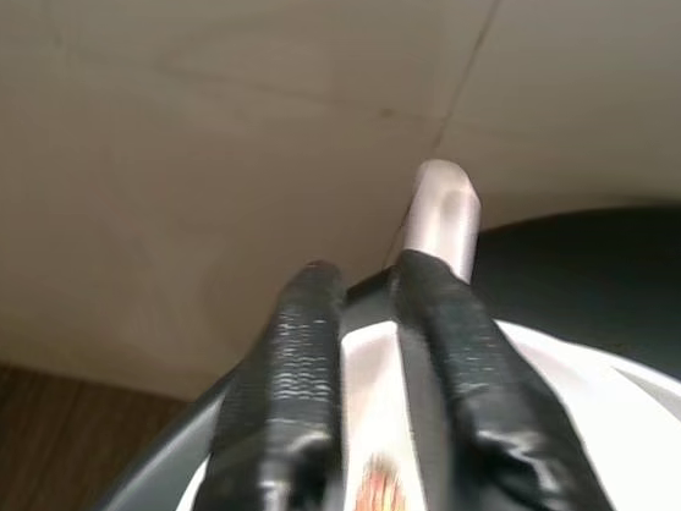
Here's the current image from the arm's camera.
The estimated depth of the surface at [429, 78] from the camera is 21.6 centimetres.
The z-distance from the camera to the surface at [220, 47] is 21.5 centimetres.
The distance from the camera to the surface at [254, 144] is 26.8 centimetres.
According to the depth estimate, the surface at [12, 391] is 85.1 centimetres from the camera.
